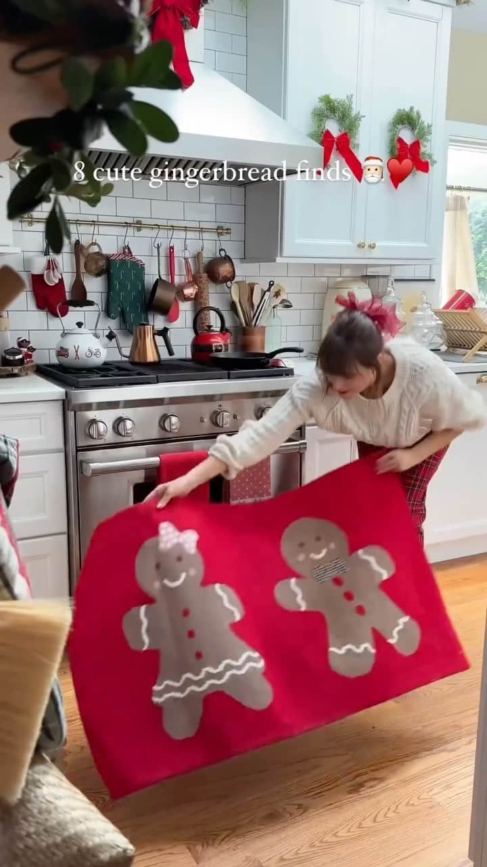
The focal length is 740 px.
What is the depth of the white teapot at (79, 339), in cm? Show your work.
Edge pixels: (97, 306), (96, 366)
Actual size ~ 22.9 cm
Apparent size = sqrt((97 - 96)**2 + (366 - 306)**2) = 60 px
Distance from the camera = focal length * actual size / apparent size = 740 * 22.9 / 60 = 282.4 cm
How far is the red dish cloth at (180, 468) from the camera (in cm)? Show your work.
Edge pixels: (158, 484), (209, 484)
Actual size ~ 17.6 cm
Apparent size = 209 - 158 = 51 px
Distance from the camera = focal length * actual size / apparent size = 740 * 17.6 / 51 = 255.4 cm
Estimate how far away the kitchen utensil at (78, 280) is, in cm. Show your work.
Edge pixels: (78, 239), (78, 305)
Actual size ~ 27.1 cm
Apparent size = 305 - 239 = 66 px
Distance from the camera = focal length * actual size / apparent size = 740 * 27.1 / 66 = 303.8 cm
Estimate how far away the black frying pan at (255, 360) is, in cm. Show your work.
Edge pixels: (208, 360), (303, 352)
Actual size ~ 37.4 cm
Apparent size = sqrt((303 - 208)**2 + (360 - 352)**2) = 95 px
Distance from the camera = focal length * actual size / apparent size = 740 * 37.4 / 95 = 291.3 cm
